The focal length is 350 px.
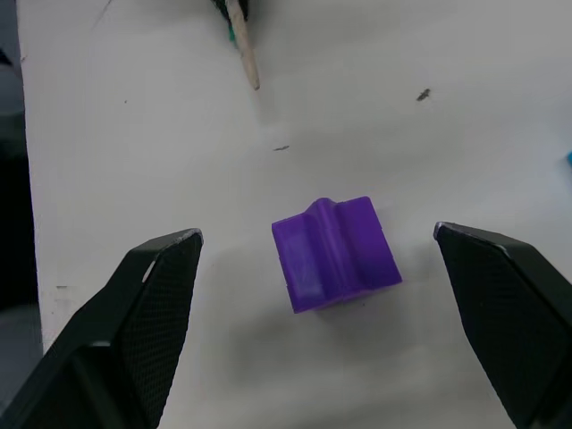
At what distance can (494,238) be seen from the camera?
79 mm

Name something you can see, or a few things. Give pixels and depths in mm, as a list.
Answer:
- purple block [337, 253]: 94 mm

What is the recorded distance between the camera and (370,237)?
0.324ft

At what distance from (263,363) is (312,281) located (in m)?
0.04

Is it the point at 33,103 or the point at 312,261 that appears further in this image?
the point at 33,103

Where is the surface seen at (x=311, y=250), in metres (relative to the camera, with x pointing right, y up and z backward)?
(0.007, -0.011, -0.097)

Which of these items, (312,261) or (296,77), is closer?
(312,261)

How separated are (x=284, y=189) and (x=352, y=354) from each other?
6.2cm

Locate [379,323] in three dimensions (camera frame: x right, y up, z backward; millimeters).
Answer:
(29, -35, -110)

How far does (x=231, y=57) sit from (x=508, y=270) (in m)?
0.14

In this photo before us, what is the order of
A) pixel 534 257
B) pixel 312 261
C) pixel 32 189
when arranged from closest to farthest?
pixel 534 257, pixel 312 261, pixel 32 189

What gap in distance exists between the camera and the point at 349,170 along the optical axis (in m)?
0.13

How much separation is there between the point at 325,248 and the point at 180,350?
0.04 meters

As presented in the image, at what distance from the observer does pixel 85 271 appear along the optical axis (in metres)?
0.13

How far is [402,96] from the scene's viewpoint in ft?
0.46

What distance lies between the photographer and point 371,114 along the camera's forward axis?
5.49 inches

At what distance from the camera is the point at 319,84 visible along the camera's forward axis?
0.479 ft

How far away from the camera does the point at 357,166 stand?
0.13 metres
